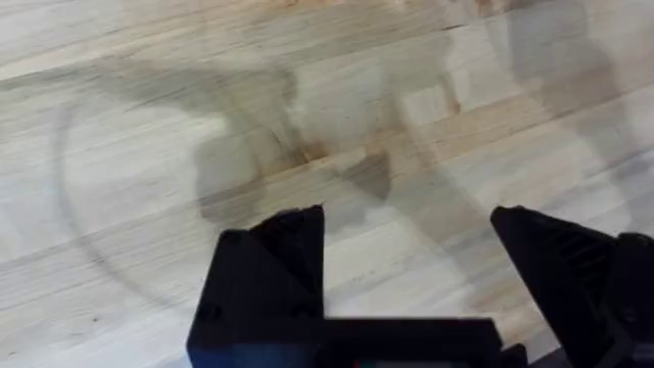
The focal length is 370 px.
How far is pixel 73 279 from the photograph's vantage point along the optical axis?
327 mm

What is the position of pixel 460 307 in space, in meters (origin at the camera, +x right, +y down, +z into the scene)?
(0.168, 0.147, 0.459)

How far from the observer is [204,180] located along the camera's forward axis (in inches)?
13.67

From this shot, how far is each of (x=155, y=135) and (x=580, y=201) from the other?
0.519 metres

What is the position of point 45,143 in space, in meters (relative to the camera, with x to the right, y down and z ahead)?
(-0.229, -0.036, 0.306)

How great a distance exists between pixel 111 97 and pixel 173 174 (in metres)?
0.080

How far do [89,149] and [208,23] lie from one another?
0.493 feet

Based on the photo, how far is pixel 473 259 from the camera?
45.4cm

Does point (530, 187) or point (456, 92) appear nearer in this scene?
point (456, 92)

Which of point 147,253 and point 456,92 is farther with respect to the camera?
point 456,92

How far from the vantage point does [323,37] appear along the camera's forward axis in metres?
0.360

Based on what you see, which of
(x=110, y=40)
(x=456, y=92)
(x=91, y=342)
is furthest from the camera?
(x=456, y=92)

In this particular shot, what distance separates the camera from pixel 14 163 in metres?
0.302

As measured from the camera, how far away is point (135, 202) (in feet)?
1.091

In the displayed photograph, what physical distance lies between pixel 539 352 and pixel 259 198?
442 mm

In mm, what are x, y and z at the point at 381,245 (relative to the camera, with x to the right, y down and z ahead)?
(64, 64, 413)

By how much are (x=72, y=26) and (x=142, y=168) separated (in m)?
0.124

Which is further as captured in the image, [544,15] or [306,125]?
[544,15]

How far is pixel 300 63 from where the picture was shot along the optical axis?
358mm

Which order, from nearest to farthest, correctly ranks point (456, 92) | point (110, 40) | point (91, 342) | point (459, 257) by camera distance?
point (110, 40) → point (91, 342) → point (456, 92) → point (459, 257)

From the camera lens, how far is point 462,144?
425mm

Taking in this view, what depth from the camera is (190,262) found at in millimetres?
354

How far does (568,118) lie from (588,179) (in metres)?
0.090
